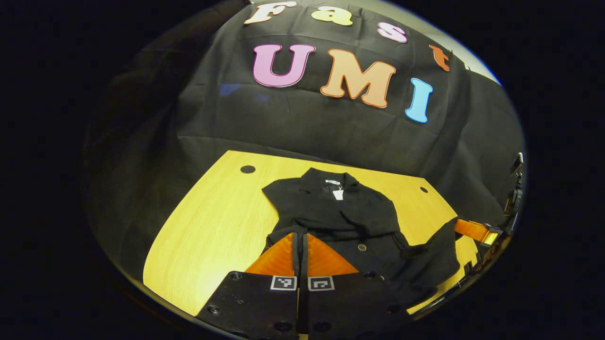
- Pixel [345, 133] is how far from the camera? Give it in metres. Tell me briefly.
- Pixel [345, 133] sits about 0.664 m away.
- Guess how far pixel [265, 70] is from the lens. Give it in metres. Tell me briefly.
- That's 0.523 m.
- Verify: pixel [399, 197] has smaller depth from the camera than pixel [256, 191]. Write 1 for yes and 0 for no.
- 0
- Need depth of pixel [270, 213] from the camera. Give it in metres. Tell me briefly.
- I'd estimate 0.324 m.
